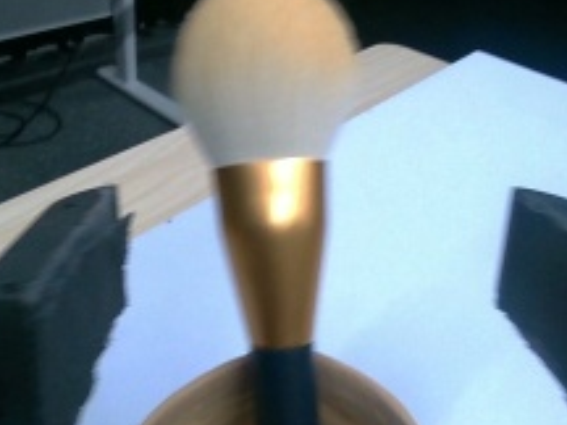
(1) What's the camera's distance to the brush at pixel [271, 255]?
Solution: 13.8 centimetres
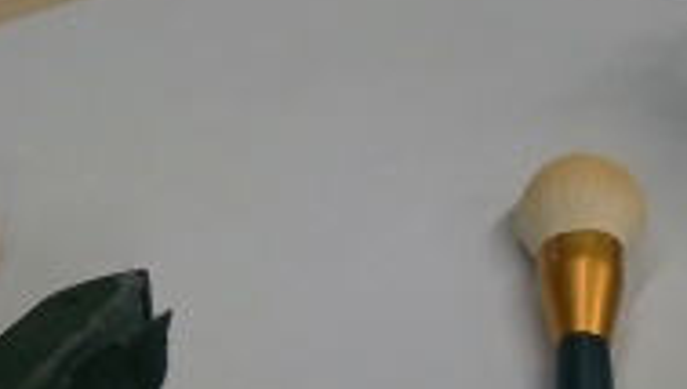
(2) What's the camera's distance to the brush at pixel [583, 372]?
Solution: 21.8 centimetres
